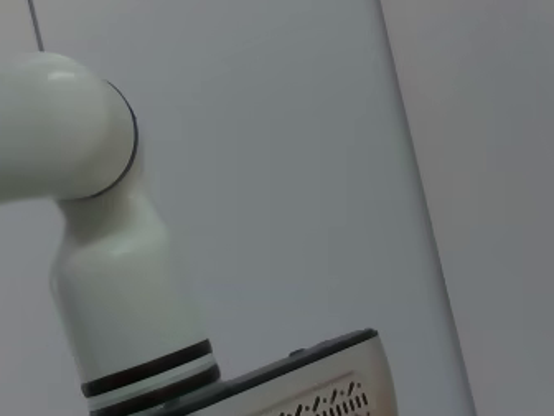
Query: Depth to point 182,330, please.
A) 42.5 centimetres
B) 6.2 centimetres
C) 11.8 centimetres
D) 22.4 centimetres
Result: A
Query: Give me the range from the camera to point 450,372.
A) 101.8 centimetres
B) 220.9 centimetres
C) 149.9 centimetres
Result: A
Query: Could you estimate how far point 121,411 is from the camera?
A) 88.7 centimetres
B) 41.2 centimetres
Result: B
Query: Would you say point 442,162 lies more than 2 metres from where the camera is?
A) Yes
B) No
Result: B
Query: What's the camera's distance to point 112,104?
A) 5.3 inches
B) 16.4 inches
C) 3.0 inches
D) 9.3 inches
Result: B
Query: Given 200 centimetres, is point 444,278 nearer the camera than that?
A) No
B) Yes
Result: B
